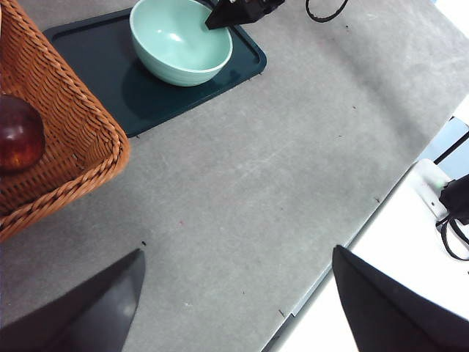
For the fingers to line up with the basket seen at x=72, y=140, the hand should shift 16.5 centimetres left.
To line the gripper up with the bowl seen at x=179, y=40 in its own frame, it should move 8.2 centimetres left and 8.5 centimetres up.
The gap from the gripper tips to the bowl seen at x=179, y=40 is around 39.9 centimetres.
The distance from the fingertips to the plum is 24.0 centimetres.
